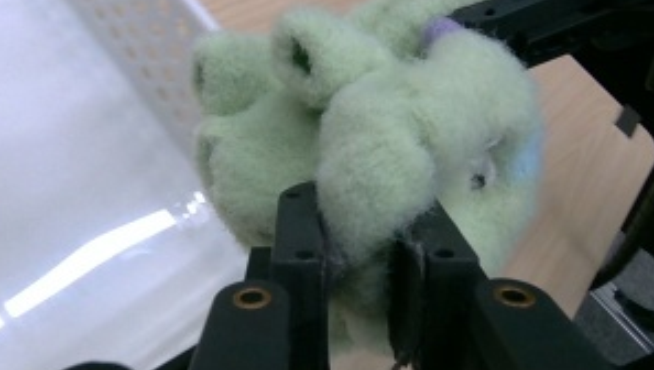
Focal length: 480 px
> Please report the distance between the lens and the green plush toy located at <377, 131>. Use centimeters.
It's roughly 8 cm from the lens.
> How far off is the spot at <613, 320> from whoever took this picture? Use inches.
That's 51 in.
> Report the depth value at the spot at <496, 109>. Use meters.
Close to 0.09 m.
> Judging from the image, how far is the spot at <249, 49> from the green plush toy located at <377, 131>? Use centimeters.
They're about 5 cm apart.
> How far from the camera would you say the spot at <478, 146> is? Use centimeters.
Close to 9 cm.
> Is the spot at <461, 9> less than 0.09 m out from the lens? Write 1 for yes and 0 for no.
0
